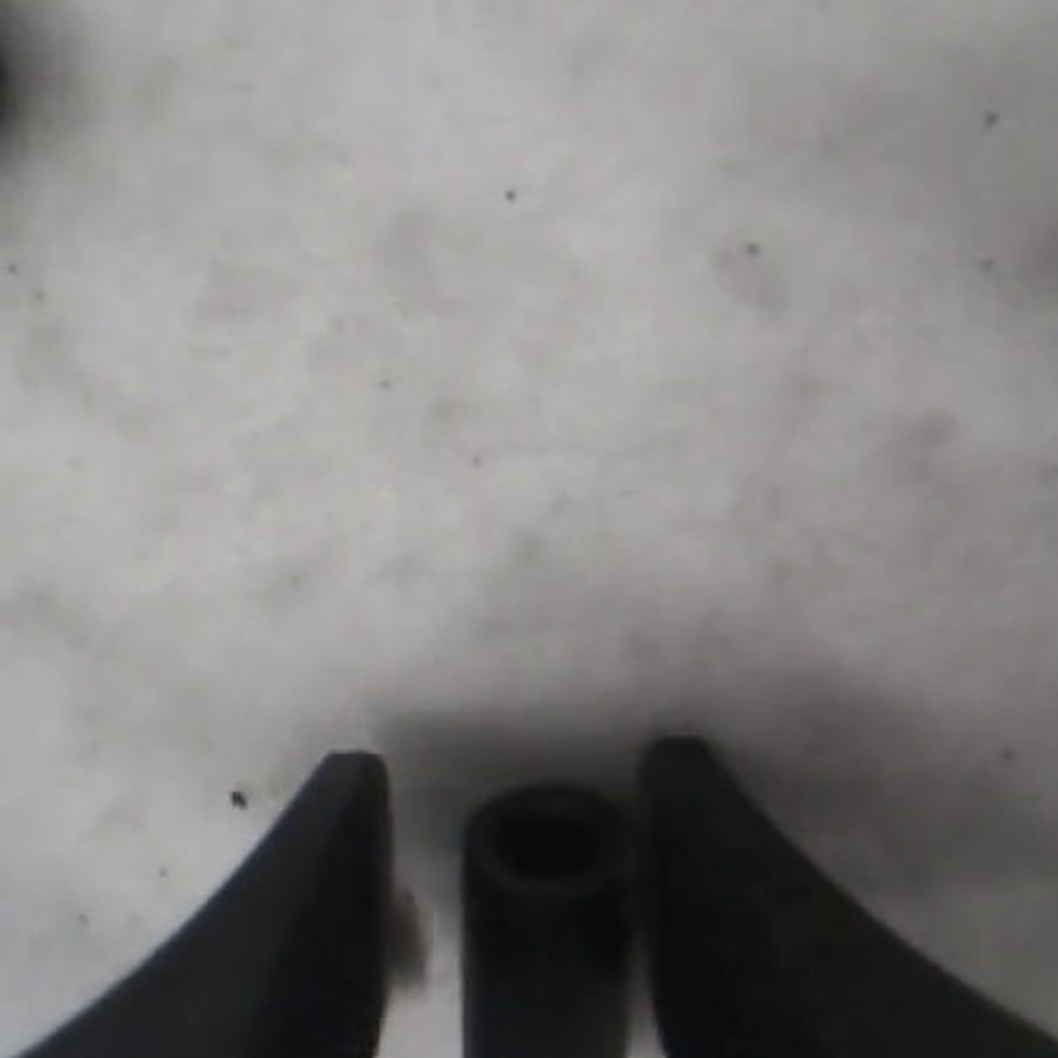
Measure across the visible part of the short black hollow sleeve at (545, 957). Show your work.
Real size ≈ 1.5 cm
Edge pixels: (464, 959), (631, 956)
Apparent size = √((631 − 464)² + (959 − 956)²) = 167 px
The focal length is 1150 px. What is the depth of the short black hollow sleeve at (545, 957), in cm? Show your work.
Distance = focal length × real size / apparent size = 1150 × 1.5 / 167 = 10.3 cm
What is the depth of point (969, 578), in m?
0.096
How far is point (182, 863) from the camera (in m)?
0.129
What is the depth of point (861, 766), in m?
0.105
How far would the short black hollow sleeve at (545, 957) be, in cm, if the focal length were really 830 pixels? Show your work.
Distance = focal length × real size / apparent size = 830 × 1.5 / 167 = 7.5 cm
